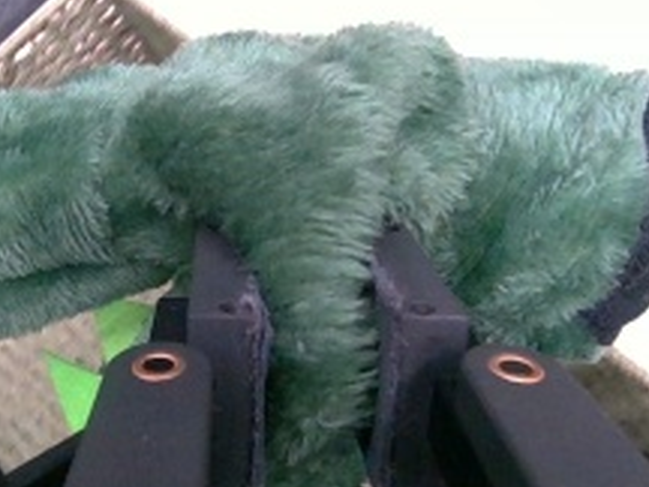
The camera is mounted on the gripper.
Which of the spot at x=142, y=416 and the green fleece at x=310, y=163 is at the front, depth-wise?
1: the spot at x=142, y=416
2: the green fleece at x=310, y=163
1
How far is the spot at x=49, y=335 from me, looking through this camera?
1: 38 cm
2: 125 cm
3: 21 cm
4: 69 cm
1
Is the spot at x=635, y=31 further back in the scene than the spot at x=368, y=287?
1: No
2: Yes
2
Depth comparison between the spot at x=422, y=4 and the spot at x=13, y=232: which is farther?
1: the spot at x=13, y=232
2: the spot at x=422, y=4
2
Distance of the spot at x=295, y=281 from camera < 5 cm?
1: Yes
2: No
2
